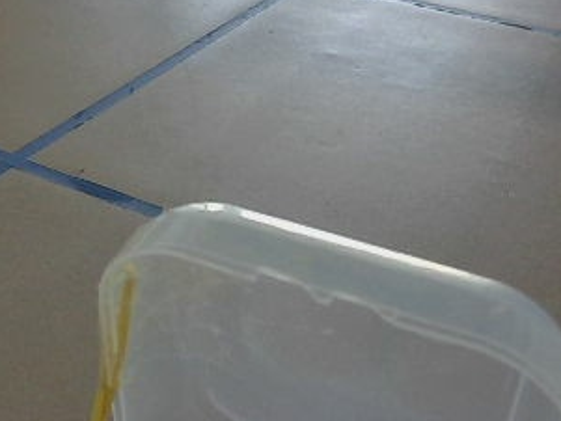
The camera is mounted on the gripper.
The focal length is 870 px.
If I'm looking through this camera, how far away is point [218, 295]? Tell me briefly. Close to 0.202 m.
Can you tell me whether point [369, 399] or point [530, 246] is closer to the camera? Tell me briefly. Point [369, 399], it seems.
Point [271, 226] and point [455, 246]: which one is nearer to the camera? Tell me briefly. Point [271, 226], I think.
